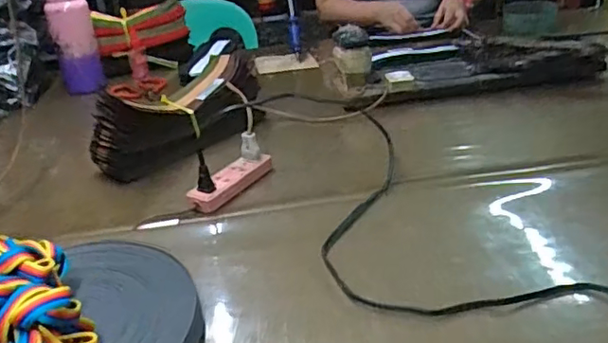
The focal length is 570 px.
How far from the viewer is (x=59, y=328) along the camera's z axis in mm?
470

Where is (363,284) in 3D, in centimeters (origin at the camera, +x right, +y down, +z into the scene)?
(6.2, 11.9, 60.2)

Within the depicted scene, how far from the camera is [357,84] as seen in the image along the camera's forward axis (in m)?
1.07

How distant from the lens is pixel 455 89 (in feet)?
3.56

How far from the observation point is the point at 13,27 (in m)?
1.15

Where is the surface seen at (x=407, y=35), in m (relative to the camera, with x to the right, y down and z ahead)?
(0.264, -0.346, 1.457)

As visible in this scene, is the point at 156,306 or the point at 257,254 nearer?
the point at 156,306

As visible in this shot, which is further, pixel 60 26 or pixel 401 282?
pixel 60 26

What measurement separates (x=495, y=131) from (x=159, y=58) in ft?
2.58

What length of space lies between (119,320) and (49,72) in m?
0.94

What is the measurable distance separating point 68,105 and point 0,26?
0.25m

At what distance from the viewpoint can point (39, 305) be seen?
439 mm

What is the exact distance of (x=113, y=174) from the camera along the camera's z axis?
85.7 cm

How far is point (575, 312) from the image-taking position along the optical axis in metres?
0.55

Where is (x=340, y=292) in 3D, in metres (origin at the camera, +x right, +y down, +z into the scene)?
(0.038, 0.126, 0.596)

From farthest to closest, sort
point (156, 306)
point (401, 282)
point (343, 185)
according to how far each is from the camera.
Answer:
point (343, 185) → point (401, 282) → point (156, 306)

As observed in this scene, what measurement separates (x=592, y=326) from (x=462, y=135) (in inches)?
21.79

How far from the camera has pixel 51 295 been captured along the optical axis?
448mm

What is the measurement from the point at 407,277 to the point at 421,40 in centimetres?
87.8

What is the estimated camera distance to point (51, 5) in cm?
119.7

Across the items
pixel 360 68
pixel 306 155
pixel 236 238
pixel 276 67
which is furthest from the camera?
pixel 276 67

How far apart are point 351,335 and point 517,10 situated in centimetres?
124.2

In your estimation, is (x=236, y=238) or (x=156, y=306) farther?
(x=236, y=238)
